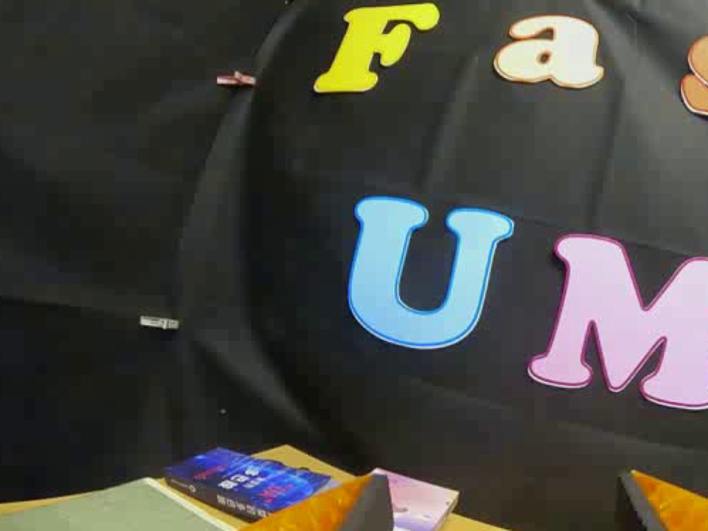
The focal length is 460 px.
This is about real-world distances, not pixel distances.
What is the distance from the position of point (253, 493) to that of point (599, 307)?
70.8 centimetres

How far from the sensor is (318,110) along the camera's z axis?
1195 millimetres

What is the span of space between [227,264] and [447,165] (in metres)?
0.649

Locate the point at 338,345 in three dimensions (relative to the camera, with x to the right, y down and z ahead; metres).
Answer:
(-0.040, 0.198, 1.015)

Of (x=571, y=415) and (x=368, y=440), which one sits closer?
(x=571, y=415)

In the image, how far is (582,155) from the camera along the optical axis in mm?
816

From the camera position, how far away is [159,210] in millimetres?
1234

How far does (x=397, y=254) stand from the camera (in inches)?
38.47

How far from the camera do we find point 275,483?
2.294 feet

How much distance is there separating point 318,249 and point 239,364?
40.1 cm

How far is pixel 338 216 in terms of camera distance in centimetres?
108.0

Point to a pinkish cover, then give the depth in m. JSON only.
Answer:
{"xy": [419, 507], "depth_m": 0.622}

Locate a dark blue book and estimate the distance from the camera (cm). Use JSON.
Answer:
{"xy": [246, 479], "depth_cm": 70.6}

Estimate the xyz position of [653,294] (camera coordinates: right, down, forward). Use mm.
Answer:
(525, 56, 700)

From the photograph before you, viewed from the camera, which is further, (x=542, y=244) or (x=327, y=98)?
(x=327, y=98)

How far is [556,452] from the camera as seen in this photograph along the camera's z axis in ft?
2.419

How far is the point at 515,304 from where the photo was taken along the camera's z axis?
82.9 centimetres

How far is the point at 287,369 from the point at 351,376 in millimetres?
190

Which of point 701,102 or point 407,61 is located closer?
point 701,102
